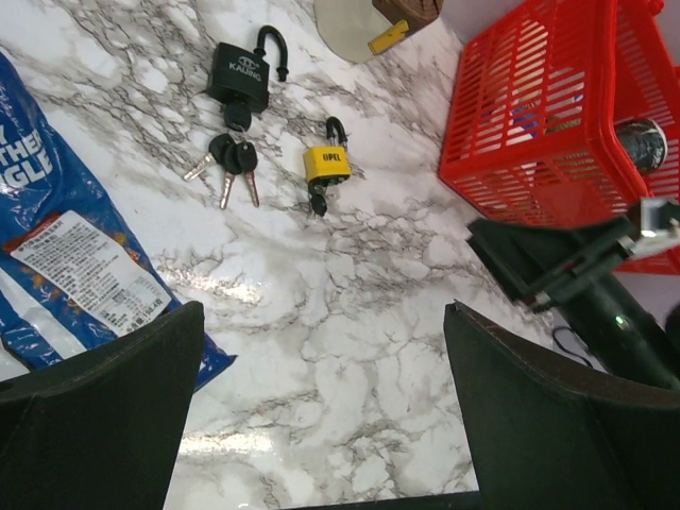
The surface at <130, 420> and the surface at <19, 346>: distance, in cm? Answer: ~21.5 centimeters
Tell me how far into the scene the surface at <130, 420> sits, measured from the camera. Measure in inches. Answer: It's 3.8 inches away.
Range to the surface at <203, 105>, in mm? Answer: Approximately 389 millimeters.
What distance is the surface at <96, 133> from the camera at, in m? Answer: 0.329 meters, roughly.
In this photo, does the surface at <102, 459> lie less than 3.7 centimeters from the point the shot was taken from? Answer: no
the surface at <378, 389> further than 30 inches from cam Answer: no
